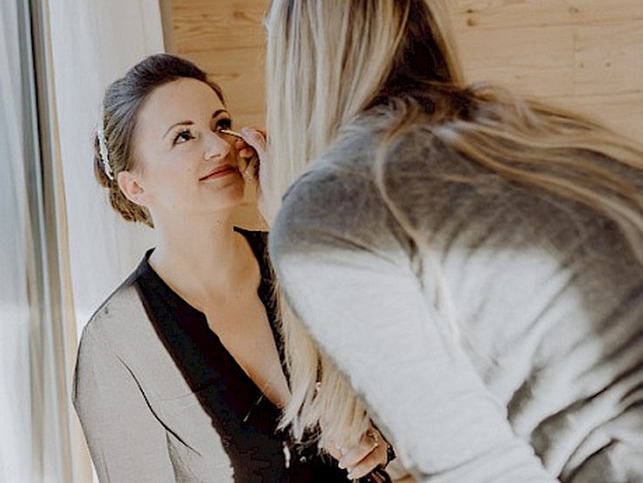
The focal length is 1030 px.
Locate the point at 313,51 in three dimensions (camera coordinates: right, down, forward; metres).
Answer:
(-0.01, -0.19, 1.03)

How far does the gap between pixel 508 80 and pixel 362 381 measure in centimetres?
222

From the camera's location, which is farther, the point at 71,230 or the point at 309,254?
the point at 71,230

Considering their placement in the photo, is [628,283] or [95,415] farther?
[95,415]

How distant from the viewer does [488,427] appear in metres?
0.83

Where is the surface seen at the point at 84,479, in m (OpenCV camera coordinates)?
(-0.48, 0.48, 2.04)

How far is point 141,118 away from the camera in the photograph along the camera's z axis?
4.79 feet

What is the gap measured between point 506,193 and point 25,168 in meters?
1.22

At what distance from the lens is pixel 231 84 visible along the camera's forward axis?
9.96 feet

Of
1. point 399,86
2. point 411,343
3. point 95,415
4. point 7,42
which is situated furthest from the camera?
point 7,42

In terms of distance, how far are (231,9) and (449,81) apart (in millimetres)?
2005

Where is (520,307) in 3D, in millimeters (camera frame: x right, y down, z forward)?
(155, 51, 844)

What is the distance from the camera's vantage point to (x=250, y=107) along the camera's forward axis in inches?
120

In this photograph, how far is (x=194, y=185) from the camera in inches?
56.7

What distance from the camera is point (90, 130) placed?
5.96 feet

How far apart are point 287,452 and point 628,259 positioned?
719 mm

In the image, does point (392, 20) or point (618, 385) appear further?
point (392, 20)

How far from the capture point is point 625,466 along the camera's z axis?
863mm

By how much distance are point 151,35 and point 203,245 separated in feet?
2.45

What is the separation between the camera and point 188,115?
57.0 inches

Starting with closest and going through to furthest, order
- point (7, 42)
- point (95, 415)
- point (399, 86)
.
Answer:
point (399, 86) → point (95, 415) → point (7, 42)

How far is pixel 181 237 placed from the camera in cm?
148

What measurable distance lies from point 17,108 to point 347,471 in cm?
89
